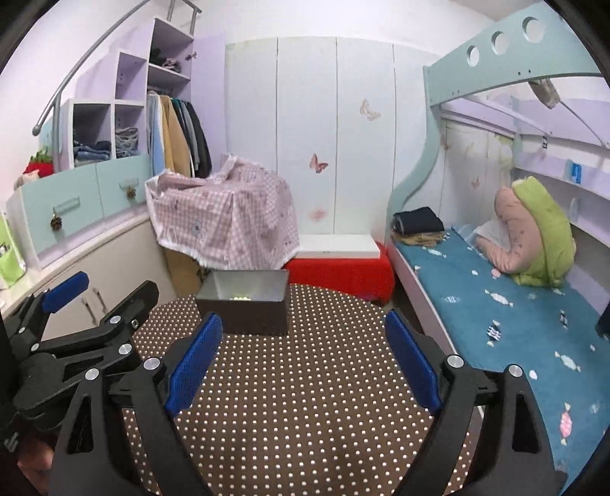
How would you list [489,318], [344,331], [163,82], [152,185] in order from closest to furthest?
[344,331]
[489,318]
[152,185]
[163,82]

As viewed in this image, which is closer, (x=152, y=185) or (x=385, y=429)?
(x=385, y=429)

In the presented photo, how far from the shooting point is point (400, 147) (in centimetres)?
139.8

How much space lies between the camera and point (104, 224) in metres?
0.74

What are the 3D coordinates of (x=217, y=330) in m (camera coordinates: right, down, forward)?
(-0.042, 0.038, 0.109)

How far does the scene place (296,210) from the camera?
165.7 centimetres

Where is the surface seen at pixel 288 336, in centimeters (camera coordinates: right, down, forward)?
(-2.0, 13.0, 35.7)

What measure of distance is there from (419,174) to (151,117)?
171.3cm

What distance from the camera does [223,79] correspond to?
123.3 centimetres

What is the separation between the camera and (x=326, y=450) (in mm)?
183

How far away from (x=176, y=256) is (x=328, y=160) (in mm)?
1115

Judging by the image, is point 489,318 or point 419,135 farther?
point 419,135

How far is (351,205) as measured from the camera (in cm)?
161.2

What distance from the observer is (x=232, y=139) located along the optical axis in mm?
1466

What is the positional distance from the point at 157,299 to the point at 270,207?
1.13 metres

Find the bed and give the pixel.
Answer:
(514, 328)

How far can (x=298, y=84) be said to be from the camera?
50.59 inches

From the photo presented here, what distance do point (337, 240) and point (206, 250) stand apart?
93.6 centimetres
